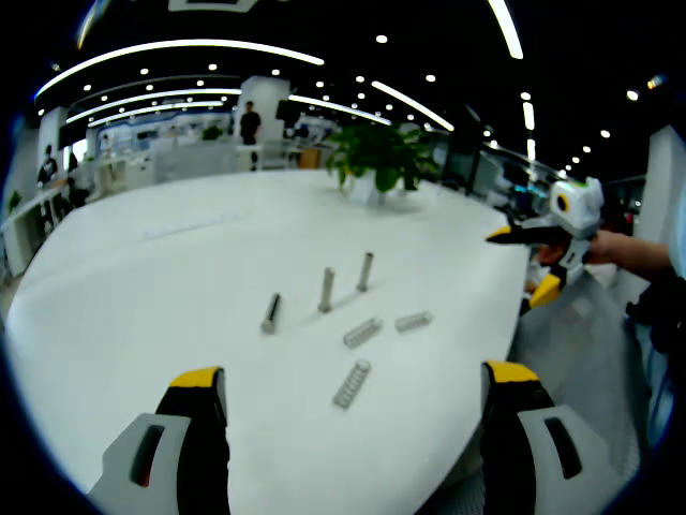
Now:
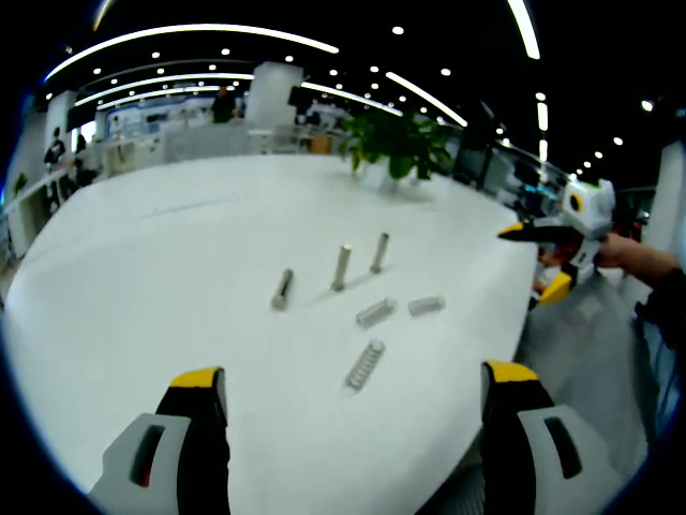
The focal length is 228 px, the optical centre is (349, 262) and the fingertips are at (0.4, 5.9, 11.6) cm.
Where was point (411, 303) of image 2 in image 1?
[397, 320]
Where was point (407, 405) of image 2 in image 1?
[396, 419]
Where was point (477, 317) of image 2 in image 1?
[466, 327]
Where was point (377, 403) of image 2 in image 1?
[367, 420]
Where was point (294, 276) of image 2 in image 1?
[282, 300]
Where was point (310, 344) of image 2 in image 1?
[298, 367]
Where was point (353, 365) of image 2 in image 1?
[340, 385]
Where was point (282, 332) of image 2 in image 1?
[271, 356]
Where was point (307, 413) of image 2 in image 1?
[298, 432]
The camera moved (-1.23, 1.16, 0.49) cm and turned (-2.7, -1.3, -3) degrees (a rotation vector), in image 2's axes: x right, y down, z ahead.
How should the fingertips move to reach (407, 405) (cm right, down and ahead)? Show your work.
Same point in image 1: (396, 419)
Lens distortion: too large to triangulate
Depth by eye: about 16.3 cm
Right of the camera: about 4.9 cm
Down from the camera: about 12.1 cm
From the fingertips = (right, down, depth) - fingertips = (4.9, 12.1, 16.3) - (0.4, 5.9, 11.6) = (4.5, 6.2, 4.7) cm
Is that point where the fingertips would close? no
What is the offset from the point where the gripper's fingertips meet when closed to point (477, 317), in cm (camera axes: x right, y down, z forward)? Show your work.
Same point in image 1: (466, 327)
Lens distortion: too large to triangulate
Depth by eye: about 27.8 cm
Right of the camera: about 17.9 cm
Down from the camera: about 7.6 cm
From the fingertips = (right, down, depth) - fingertips = (17.9, 7.6, 27.8) - (0.4, 5.9, 11.6) = (17.5, 1.7, 16.2) cm
Is that point where the fingertips would close? no
